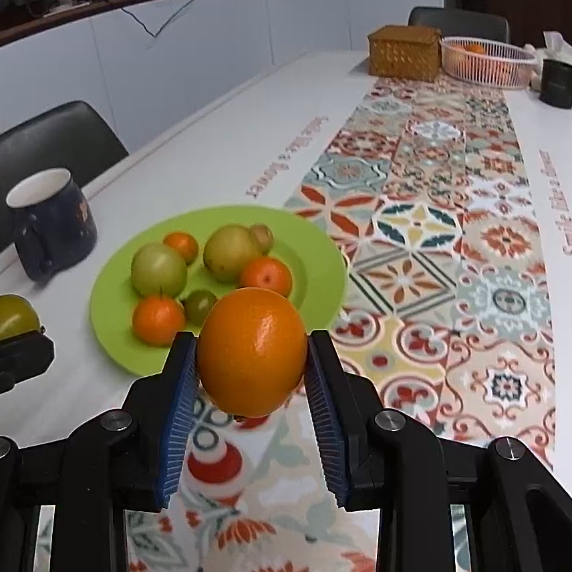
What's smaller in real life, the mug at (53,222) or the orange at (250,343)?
The orange.

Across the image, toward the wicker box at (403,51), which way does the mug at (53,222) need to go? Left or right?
Right.

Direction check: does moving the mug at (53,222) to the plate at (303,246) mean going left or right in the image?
Right.

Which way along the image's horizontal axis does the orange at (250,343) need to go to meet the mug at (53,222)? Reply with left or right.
Left.

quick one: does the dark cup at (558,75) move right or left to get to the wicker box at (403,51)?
Left.

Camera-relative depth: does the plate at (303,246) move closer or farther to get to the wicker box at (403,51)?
Farther.

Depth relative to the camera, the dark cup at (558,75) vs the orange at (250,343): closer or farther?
Farther.

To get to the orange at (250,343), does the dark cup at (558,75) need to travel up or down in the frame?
Down.

